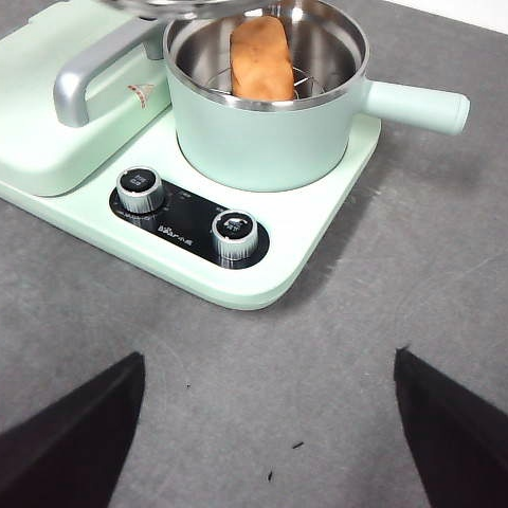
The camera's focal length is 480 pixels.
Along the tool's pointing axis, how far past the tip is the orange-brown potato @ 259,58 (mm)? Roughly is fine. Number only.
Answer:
281
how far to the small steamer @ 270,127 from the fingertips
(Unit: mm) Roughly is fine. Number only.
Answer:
242
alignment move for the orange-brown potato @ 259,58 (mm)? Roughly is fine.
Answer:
left: 6 / up: 78
